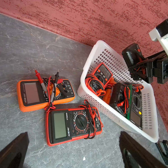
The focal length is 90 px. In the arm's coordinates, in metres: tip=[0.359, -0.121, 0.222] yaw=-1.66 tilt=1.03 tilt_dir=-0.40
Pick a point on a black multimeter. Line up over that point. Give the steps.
Black multimeter: pixel (130, 57)
Going straight down, the gripper lands at: (38, 136)
Error right in the picture: about 0.234 m
Error up in the picture: about 0.221 m
Picture right, in the arm's axes = (cos(yaw), sin(yaw)) = (cos(-1.66), sin(-1.66)) = (-0.089, -0.996)
Picture up, in the arm's axes = (-sin(yaw), cos(yaw)) = (0.996, -0.089)
Move = error right * picture right + error up * picture up = 0.234 * (-0.089, -0.996) + 0.221 * (0.996, -0.089) = (0.199, -0.253) m
New position = tip + move = (0.359, -0.121) + (0.199, -0.253) = (0.558, -0.374) m
Distance to move = sqrt(0.199^2 + (-0.253)^2) = 0.322 m
Lined up before moving (within 0.02 m)? 0.322 >= 0.02, so no
